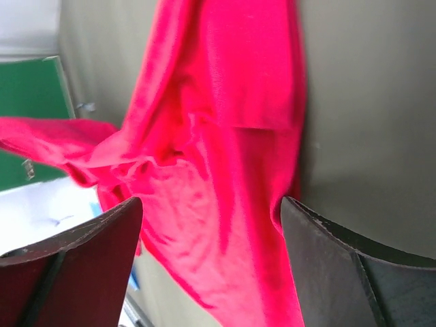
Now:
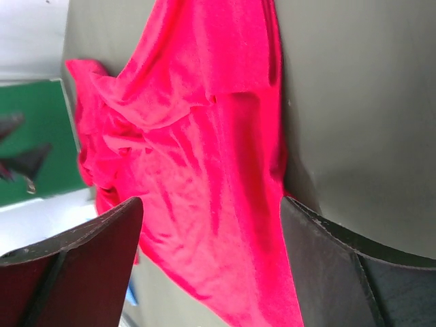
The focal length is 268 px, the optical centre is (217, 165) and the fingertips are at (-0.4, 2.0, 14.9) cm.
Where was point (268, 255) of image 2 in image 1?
[278, 290]
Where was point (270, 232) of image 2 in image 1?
[280, 268]
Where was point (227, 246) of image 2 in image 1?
[236, 268]
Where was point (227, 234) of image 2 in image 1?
[237, 257]
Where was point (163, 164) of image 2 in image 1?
[171, 171]
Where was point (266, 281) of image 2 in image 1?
[276, 314]
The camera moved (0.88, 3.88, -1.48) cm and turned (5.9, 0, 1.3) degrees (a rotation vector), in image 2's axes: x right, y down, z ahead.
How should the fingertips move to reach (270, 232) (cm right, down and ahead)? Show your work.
In image 1: (280, 268)
Lens distortion: small
Corrected for the turn = (280, 268) rotated by (-5.9, 0, -1.3) degrees = (286, 300)
Disparity in y = 300 - 232 = 68 px
Pixels from centre = 300 - 165 = 135 px
Depth = (focal length * move down - pixels from centre * move ahead) / disparity = (268 * 3.88 - 135 * (-1.48)) / 68 = (1039.84 - (-199.8)) / 68 = 1239.64 / 68 = 18.2 cm
Right of the camera = (x - centre x) * depth / focal length = (270 - 217) * 18.2 / 268 = 3.6 cm
Down from the camera = (y - centre y) * depth / focal length = (232 - 165) * 18.2 / 268 = 4.5 cm
From the fingertips = (right, down, depth) - fingertips = (3.6, 4.5, 18.2) - (-0.4, 2.0, 14.9) = (4.0, 2.5, 3.3) cm
Between the fingers? no
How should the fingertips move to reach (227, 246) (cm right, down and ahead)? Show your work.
In image 1: (236, 268)
Lens distortion: small
Corrected for the turn = (236, 268) rotated by (-5.9, 0, -1.3) degrees = (240, 301)
Disparity in y = 301 - 246 = 55 px
Pixels from centre = 301 - 165 = 136 px
Depth = (focal length * move down - pixels from centre * move ahead) / disparity = (268 * 3.88 - 136 * (-1.48)) / 55 = (1039.84 - (-201.28)) / 55 = 1241.12 / 55 = 22.6 cm
Right of the camera = (x - centre x) * depth / focal length = (227 - 217) * 22.6 / 268 = 0.8 cm
Down from the camera = (y - centre y) * depth / focal length = (246 - 165) * 22.6 / 268 = 6.8 cm
From the fingertips = (right, down, depth) - fingertips = (0.8, 6.8, 22.6) - (-0.4, 2.0, 14.9) = (1.2, 4.8, 7.7) cm
Between the fingers? no
